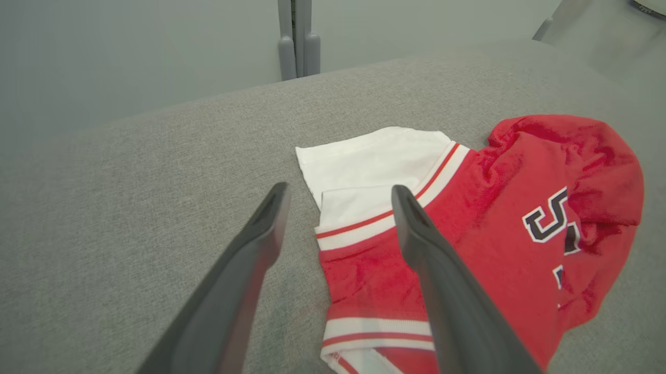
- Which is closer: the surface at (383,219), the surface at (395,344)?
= surface at (395,344)
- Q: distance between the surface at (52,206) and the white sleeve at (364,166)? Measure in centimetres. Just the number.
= 25
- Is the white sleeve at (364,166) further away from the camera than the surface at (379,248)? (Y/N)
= Y
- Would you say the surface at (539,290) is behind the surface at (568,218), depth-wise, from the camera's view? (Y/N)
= N
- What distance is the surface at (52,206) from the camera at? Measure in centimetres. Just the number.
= 19
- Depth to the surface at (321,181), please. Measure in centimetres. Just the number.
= 21
